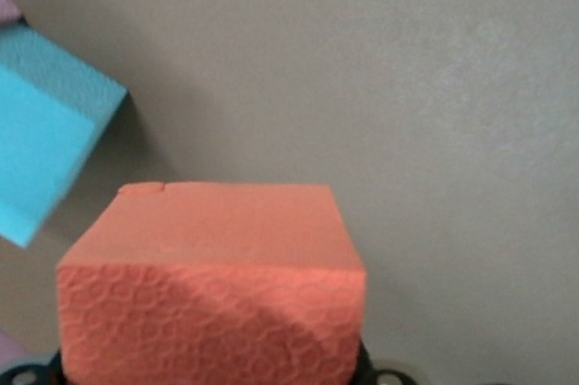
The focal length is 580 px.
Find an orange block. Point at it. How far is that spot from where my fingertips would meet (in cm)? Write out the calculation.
Where the fingertips would meet: pixel (221, 345), depth: about 16.4 cm
Orange block: pixel (212, 298), depth: about 11.1 cm
Ahead = object depth - fingertip depth = 11.1 - 16.4 = -5.3 cm
Right of the fingertips: about 0.2 cm
Down from the fingertips: about -2.9 cm
Straight-line distance = sqrt(ahead^2 + right^2 + down^2) = sqrt((-5.3)^2 + 0.2^2 + (-2.9)^2) = 6.0 cm
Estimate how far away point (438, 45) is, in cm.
26.7
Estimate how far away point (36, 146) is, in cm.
21.9
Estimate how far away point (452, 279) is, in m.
0.298
